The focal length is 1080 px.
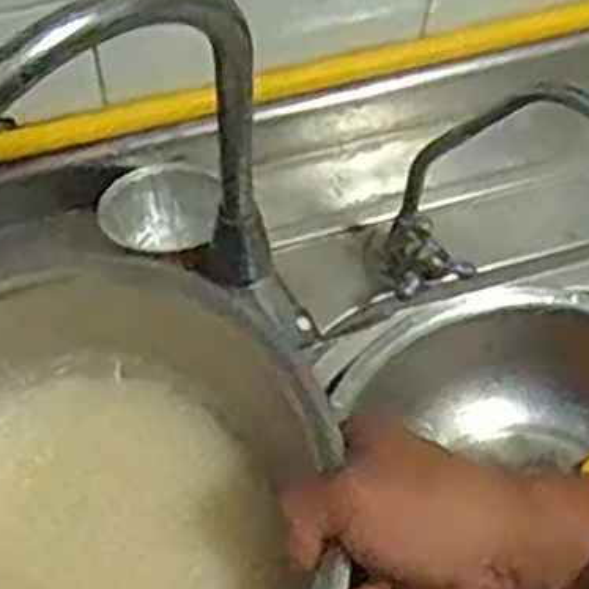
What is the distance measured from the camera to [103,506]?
0.515 m

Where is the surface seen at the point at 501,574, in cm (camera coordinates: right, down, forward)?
(7.7, 10.4, 41.8)

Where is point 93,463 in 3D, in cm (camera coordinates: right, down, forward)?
(-9.6, 8.0, 52.1)

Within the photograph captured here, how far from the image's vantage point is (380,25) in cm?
66.7

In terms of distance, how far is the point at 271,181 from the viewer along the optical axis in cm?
68.3

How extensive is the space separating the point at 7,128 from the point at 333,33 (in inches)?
8.48

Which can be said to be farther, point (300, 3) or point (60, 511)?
point (300, 3)

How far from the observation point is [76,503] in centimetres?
51.5

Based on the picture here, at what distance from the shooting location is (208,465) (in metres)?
0.524

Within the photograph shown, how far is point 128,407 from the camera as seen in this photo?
53.1 centimetres

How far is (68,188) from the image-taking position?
643 mm

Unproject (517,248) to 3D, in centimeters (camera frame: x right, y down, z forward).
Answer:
(14.4, -3.1, 70.3)

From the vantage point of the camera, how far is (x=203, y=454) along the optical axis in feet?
1.725

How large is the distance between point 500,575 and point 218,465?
15.7 cm

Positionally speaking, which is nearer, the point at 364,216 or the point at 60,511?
the point at 60,511

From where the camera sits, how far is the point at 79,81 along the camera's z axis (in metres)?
0.610

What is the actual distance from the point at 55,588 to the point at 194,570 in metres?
0.063

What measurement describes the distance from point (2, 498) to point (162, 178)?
0.743 feet

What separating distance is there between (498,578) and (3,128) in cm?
36.9

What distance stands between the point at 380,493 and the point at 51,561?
0.172 metres
